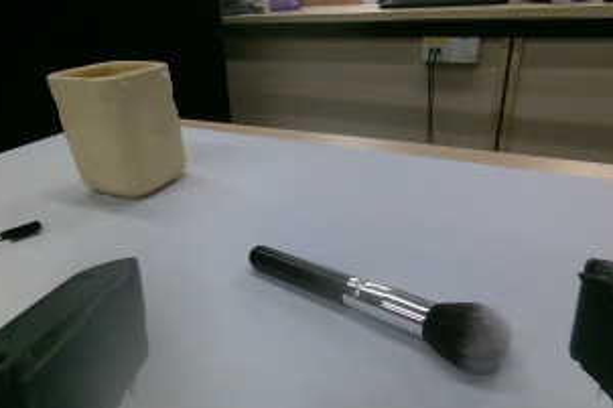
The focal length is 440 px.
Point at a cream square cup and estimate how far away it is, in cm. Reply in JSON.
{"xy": [110, 96], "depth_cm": 35.6}
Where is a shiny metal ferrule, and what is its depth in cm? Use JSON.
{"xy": [394, 307], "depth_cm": 23.3}
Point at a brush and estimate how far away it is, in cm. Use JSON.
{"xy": [463, 329], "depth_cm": 20.3}
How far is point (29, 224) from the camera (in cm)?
36.0
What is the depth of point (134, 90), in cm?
36.9
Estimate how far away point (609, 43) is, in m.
1.213
